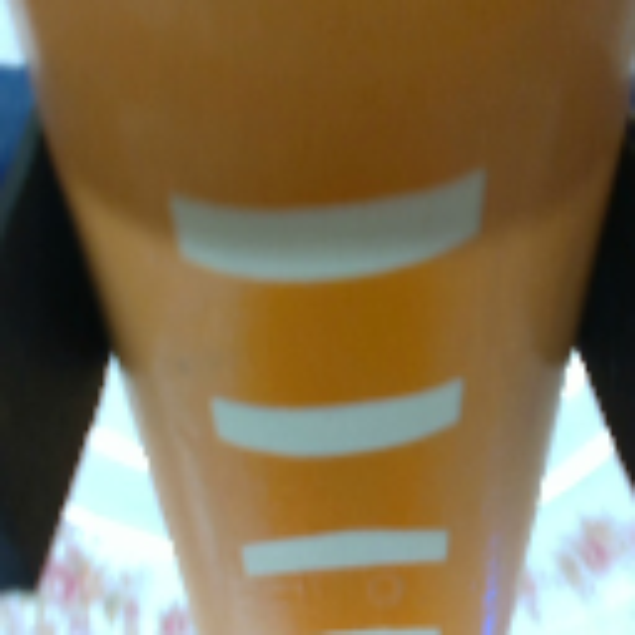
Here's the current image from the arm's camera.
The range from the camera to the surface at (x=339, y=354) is 7.6 cm.
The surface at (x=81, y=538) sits 17.9 cm from the camera.
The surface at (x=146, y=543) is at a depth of 17.9 cm.
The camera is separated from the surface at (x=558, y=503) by 16.1 cm.
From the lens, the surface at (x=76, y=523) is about 17.7 cm away.
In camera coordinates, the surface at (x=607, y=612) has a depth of 18.1 cm.
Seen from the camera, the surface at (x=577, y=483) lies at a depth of 15.7 cm.
